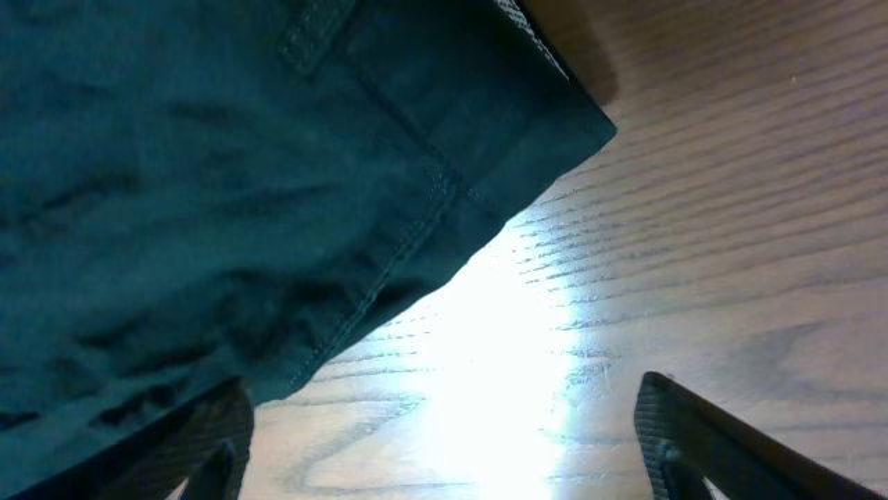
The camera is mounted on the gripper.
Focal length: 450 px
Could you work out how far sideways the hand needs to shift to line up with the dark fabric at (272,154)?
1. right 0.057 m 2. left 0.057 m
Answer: 2
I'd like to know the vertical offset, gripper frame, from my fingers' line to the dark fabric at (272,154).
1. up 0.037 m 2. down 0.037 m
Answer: 1
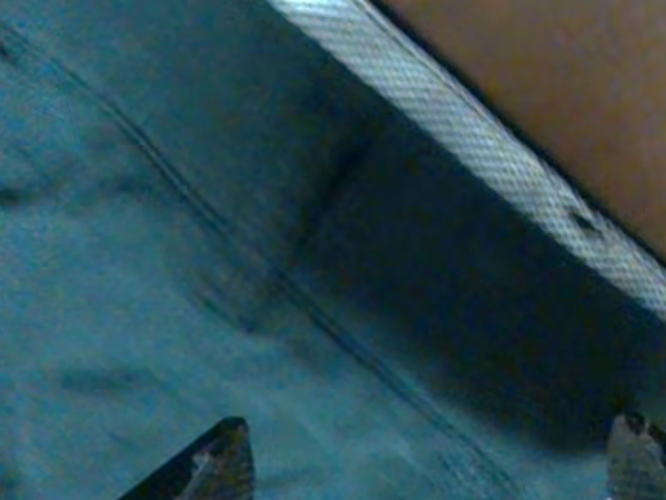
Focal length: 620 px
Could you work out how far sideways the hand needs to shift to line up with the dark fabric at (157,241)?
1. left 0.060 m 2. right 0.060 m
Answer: 1
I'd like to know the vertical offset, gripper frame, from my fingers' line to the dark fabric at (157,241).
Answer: up 0.014 m
